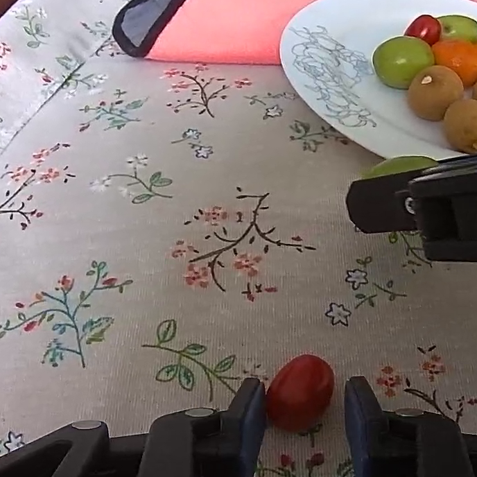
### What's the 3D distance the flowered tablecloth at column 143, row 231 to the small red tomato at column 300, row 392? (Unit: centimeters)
The distance of the flowered tablecloth at column 143, row 231 from the small red tomato at column 300, row 392 is about 10.2 cm.

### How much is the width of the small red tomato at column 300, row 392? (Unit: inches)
In reality, the small red tomato at column 300, row 392 is 0.8 in wide.

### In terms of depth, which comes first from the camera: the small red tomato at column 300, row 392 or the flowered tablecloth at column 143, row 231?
Comparing the small red tomato at column 300, row 392 and the flowered tablecloth at column 143, row 231, the smaller distance from the camera belongs to the small red tomato.

